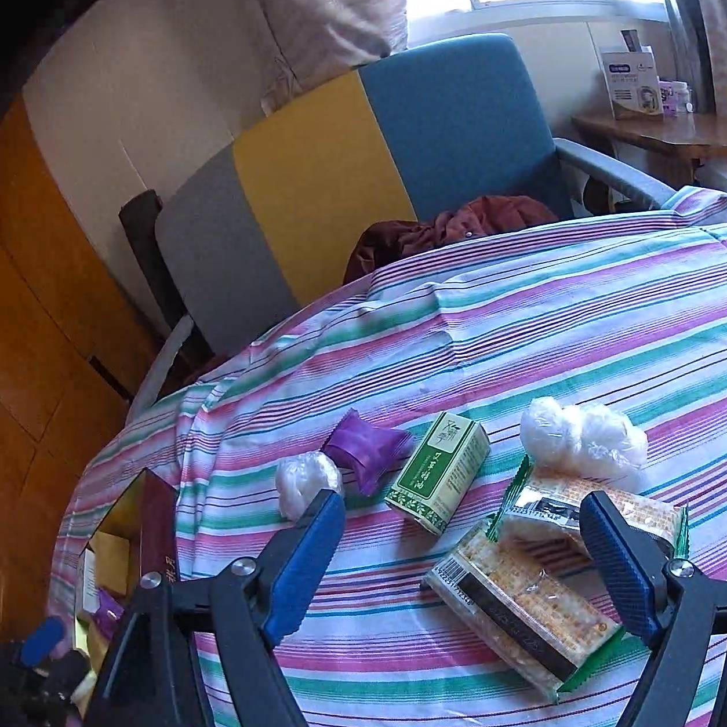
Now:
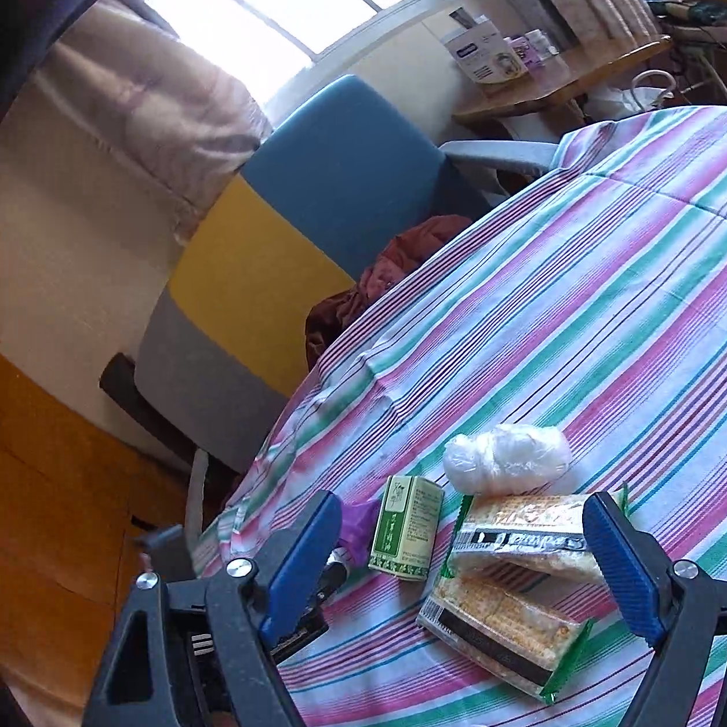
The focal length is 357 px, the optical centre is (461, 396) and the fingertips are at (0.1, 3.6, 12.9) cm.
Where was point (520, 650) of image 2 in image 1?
[551, 638]
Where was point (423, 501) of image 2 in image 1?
[473, 450]
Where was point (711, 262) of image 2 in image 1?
out of view
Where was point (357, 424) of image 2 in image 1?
[400, 347]
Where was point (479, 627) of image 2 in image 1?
[508, 603]
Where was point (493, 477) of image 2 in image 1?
[574, 452]
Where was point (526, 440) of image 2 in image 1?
[620, 428]
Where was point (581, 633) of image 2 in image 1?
[615, 633]
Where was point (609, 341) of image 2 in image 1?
[693, 376]
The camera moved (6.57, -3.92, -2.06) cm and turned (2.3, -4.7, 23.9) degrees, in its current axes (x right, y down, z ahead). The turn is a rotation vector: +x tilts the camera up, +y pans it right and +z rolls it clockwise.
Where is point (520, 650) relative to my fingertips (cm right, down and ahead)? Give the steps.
Same point in image 1: (551, 638)
Lens distortion: too large to triangulate
Depth ≈ 14.7 cm
Right of the camera ≈ 3.0 cm
Down from the camera ≈ 13.0 cm
Offset = (right, down, depth) - fingertips = (3.0, 13.0, 14.7) - (0.1, 3.6, 12.9) = (2.9, 9.4, 1.8) cm
Is that point where the fingertips would close? no
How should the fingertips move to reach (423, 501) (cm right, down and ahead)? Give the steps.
Same point in image 1: (473, 450)
Lens distortion: small
Corrected for the turn = (473, 450) rotated by (-2.3, 4.7, -23.9) degrees = (526, 449)
Parallax in x = 526 - 423 = 103 px
Pixels from centre = 526 - 461 = 65 px
Depth = (focal length × move right - pixels from centre × move ahead) / parallax = (357 × 6.57 - 65 × (-2.06)) / 103 = (2345.49 - (-133.9)) / 103 = 2479.39 / 103 = 24.1 cm
Right of the camera ≈ -2.7 cm
Down from the camera ≈ 7.3 cm
Offset = (right, down, depth) - fingertips = (-2.7, 7.3, 24.1) - (0.1, 3.6, 12.9) = (-2.8, 3.7, 11.2) cm
Is that point where the fingertips would close? no
